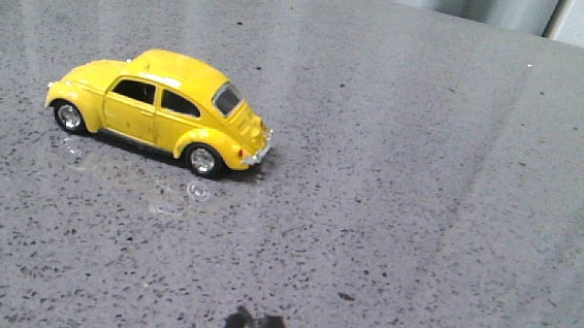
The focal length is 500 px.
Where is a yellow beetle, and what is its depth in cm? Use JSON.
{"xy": [165, 101], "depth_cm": 22.5}
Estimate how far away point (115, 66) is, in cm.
24.0
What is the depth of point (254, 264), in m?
0.197
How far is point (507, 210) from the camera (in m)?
0.260
